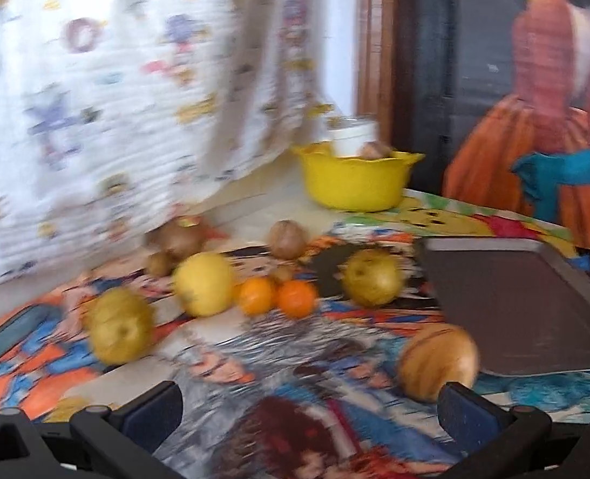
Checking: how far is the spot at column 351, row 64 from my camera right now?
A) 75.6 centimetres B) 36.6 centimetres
A
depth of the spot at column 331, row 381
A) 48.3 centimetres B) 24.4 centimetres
B
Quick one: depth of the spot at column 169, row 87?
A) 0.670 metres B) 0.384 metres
B
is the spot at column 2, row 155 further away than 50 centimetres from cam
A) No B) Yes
A
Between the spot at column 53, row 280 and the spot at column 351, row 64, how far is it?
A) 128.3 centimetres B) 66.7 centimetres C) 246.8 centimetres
B
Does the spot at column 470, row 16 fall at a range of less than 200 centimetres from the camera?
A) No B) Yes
B
